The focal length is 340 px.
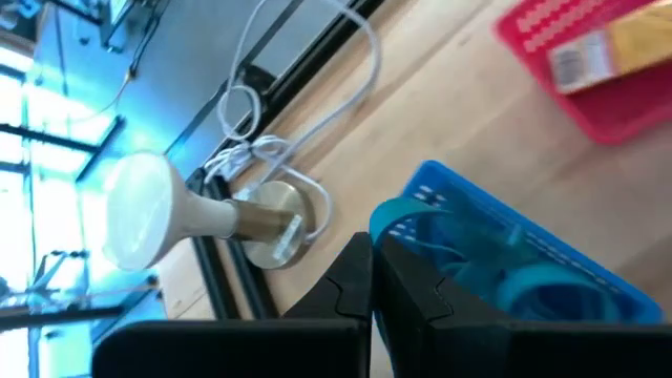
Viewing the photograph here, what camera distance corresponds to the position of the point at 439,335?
5.1 cm

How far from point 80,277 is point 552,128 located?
2.95 meters

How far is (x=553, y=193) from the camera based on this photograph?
244 millimetres

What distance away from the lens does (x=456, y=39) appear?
305 mm

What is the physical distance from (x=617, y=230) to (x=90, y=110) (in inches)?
139.97

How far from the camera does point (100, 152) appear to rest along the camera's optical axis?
2.71 meters

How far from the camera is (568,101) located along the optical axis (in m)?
0.24

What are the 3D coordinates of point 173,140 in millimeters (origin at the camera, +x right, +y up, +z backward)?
(-1037, 325, -2135)

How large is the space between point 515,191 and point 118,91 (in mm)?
3141

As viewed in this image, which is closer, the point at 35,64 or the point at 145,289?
the point at 145,289

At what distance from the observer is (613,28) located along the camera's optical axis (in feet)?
0.71

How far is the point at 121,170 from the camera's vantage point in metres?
0.26

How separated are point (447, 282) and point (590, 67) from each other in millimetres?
236

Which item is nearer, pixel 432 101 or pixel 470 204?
pixel 470 204

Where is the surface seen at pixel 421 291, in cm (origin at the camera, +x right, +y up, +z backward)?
(1.6, -2.0, -6.7)

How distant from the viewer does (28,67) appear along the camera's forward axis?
10.540 ft

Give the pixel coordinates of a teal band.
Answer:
(404, 214)

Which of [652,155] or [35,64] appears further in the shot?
[35,64]
